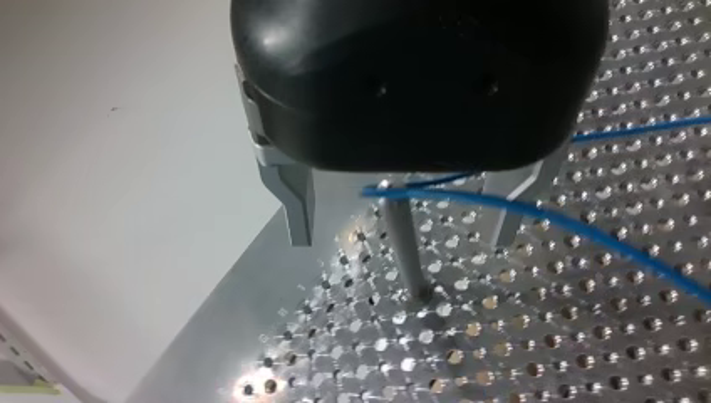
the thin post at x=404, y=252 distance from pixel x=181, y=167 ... 1063 millimeters
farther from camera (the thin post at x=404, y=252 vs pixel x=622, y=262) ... pixel x=622, y=262
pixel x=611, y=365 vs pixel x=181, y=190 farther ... pixel x=181, y=190
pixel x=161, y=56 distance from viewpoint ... 1321 millimeters
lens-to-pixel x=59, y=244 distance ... 1174 millimeters
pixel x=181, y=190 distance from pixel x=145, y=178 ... 103 millimeters
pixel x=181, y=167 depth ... 1195 millimeters
